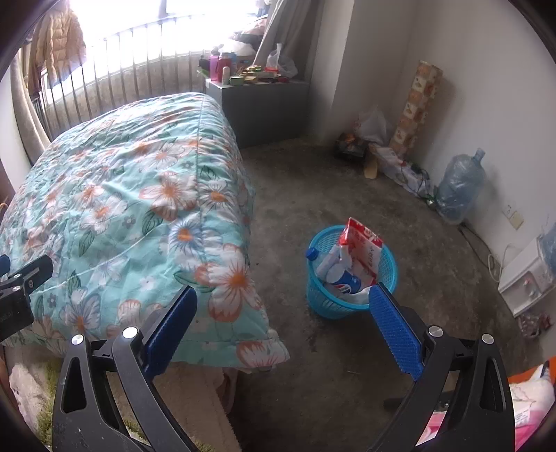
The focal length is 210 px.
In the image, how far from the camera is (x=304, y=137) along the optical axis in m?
1.44

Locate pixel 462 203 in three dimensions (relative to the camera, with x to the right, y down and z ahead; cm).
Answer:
(105.8, -15.1, 93.9)

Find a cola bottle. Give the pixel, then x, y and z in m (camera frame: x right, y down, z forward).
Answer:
[344,282], at (0.159, 0.140, 0.534)

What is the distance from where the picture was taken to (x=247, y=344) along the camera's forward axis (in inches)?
6.66

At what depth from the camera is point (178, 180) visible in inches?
9.18

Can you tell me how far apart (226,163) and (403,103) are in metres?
1.61

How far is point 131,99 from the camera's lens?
1.54 m

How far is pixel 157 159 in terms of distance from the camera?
0.860 feet

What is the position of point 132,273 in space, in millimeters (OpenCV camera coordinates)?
(-148, 44, 166)

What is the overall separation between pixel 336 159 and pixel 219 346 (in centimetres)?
130.2

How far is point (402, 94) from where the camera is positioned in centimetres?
119.9

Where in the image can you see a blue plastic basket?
(321, 299)

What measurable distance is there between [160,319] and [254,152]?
1.26 metres

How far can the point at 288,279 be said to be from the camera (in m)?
0.73

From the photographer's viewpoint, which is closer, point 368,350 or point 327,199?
point 368,350

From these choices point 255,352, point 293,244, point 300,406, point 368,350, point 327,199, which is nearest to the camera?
point 255,352

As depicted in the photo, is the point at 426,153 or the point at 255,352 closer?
the point at 255,352

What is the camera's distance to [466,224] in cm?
105.9

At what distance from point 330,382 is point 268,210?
2.330ft

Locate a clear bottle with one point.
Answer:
[318, 256]

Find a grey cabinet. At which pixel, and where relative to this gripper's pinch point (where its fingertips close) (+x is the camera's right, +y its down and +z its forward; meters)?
(264, 108), offset (-0.114, -0.732, 0.966)

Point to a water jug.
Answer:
(459, 188)
